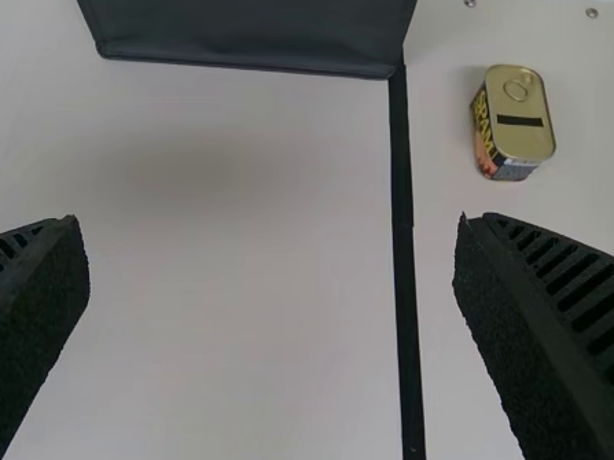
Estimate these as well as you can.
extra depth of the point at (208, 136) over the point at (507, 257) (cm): 39.5
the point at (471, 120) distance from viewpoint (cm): 51.9
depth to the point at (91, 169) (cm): 47.3
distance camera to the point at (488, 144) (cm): 47.1
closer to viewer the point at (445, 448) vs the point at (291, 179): point at (445, 448)
